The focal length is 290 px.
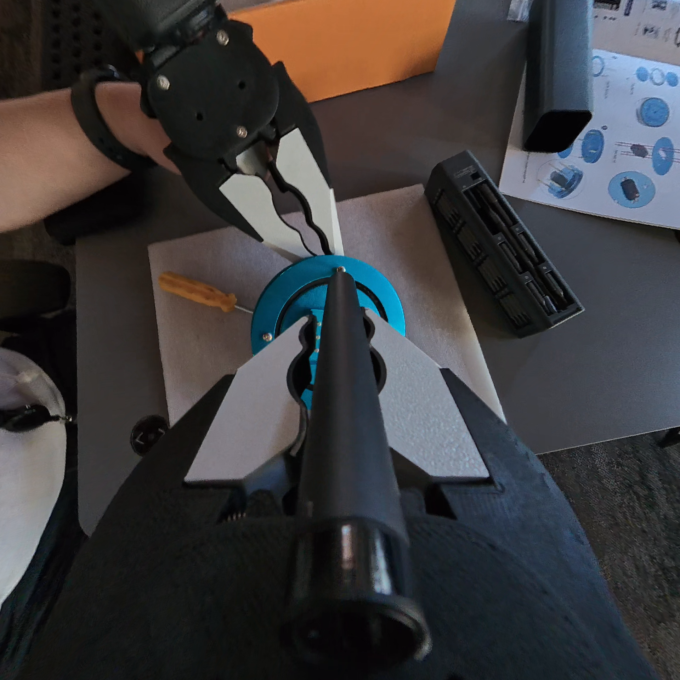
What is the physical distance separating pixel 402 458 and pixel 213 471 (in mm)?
44

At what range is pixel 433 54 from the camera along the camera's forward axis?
0.299 m

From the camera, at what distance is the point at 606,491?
0.877 metres

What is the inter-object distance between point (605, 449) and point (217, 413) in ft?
4.072

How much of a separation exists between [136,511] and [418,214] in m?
0.302

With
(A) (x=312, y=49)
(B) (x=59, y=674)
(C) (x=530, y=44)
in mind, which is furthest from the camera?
(C) (x=530, y=44)

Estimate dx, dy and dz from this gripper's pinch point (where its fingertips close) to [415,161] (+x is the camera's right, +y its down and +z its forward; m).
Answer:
(0.080, -0.173, 0.145)

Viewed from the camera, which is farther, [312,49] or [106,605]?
[312,49]

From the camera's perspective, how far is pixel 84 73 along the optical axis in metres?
0.206

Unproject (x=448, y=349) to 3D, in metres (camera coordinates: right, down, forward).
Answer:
(0.098, 0.009, 0.257)

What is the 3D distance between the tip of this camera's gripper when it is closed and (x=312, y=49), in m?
0.279

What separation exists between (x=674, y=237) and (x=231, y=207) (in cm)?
40.6

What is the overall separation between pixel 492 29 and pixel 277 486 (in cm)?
51.2

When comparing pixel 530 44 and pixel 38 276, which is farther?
pixel 38 276

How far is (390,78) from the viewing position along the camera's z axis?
31.1 cm

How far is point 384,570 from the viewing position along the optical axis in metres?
0.043

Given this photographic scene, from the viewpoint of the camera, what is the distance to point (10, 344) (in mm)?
386

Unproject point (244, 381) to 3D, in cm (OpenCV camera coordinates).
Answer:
(-3.1, 1.3, 9.1)

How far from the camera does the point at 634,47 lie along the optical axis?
0.315m

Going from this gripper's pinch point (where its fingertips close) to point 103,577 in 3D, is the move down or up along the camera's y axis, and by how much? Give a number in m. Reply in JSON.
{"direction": "down", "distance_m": 0.054}

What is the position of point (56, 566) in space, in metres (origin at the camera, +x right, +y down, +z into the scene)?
(-0.316, 0.253, 0.318)

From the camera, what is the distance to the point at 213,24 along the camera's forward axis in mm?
151

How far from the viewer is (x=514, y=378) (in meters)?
0.253

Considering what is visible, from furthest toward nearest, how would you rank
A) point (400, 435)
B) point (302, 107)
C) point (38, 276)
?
point (38, 276) > point (302, 107) > point (400, 435)

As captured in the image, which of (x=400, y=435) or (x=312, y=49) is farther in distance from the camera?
(x=312, y=49)

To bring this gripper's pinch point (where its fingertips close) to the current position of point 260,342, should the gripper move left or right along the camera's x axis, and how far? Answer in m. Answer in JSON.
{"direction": "left", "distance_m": 0.054}

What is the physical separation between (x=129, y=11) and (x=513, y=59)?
411 millimetres
